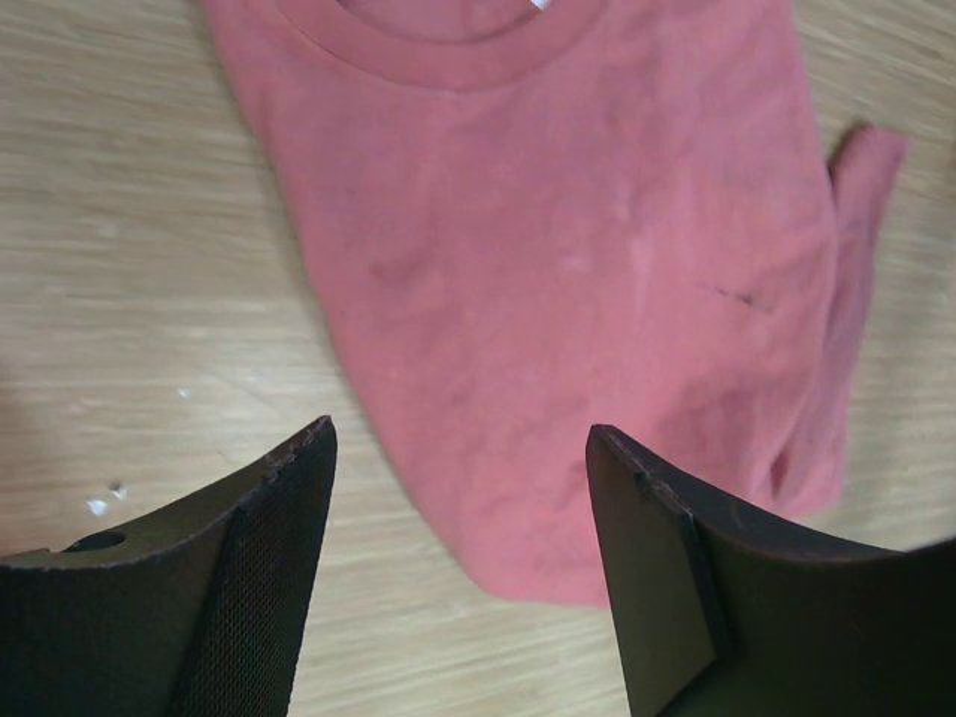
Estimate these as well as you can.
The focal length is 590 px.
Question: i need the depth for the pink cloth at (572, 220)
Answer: 0.281 metres.

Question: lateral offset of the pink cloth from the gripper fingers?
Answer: Right 0.049 metres.

